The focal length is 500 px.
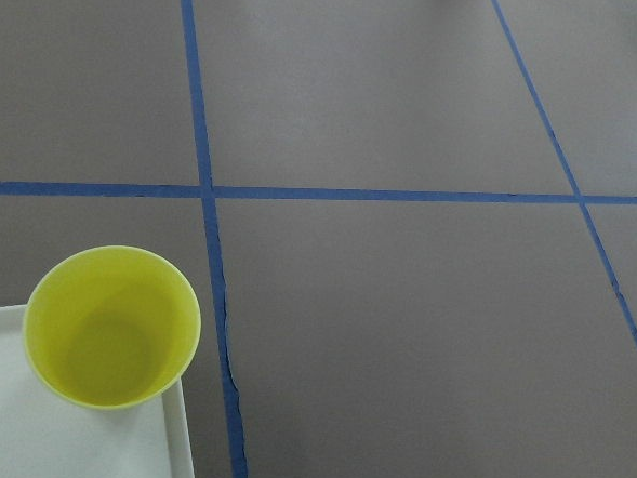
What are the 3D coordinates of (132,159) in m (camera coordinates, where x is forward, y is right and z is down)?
(0.360, -0.134, -0.057)

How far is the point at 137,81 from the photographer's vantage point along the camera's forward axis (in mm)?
388

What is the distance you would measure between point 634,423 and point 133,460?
414 mm

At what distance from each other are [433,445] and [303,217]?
0.192m

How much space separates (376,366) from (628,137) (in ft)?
1.594

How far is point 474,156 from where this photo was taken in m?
0.504

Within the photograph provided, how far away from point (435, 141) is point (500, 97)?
12.7 centimetres

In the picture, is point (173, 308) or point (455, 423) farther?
point (455, 423)

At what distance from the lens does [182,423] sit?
0.300 m

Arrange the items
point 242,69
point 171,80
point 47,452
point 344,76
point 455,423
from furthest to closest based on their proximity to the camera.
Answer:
point 344,76 > point 242,69 > point 171,80 > point 455,423 > point 47,452

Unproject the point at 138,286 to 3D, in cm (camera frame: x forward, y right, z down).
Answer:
(27.2, -9.7, 2.6)

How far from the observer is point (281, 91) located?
0.441 metres

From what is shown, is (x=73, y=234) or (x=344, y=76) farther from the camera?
(x=344, y=76)

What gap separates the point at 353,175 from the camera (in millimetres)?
433

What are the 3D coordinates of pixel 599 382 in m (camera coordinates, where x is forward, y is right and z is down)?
(0.447, 0.248, 0.126)

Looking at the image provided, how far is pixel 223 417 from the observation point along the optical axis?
313mm

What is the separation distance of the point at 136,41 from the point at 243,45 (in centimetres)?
9.2

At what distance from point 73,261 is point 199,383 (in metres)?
0.120

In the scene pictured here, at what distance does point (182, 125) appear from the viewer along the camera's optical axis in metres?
0.387

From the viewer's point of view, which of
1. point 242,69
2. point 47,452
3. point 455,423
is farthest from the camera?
point 242,69

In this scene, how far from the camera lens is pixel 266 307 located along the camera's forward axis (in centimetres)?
35.3

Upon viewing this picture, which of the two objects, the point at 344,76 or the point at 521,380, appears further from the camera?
the point at 344,76

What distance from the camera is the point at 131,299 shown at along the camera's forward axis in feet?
0.935
